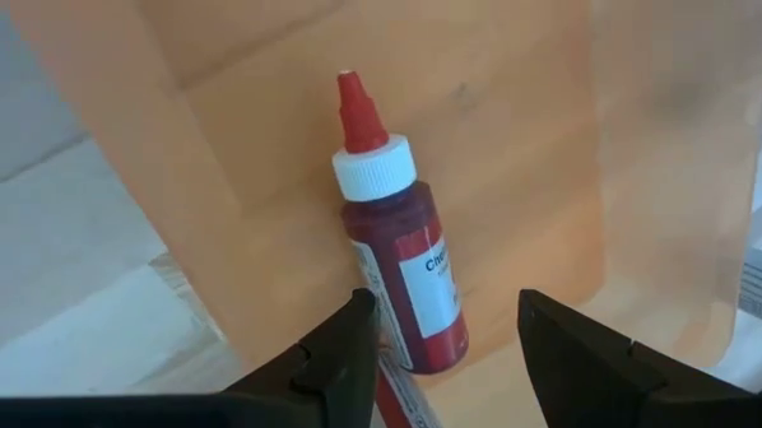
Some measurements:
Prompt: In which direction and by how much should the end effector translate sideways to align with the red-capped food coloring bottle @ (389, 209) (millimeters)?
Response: Left by 17 mm

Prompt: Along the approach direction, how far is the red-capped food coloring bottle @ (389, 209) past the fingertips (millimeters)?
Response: 38 mm

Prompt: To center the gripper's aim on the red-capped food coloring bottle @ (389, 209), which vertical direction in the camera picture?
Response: Up

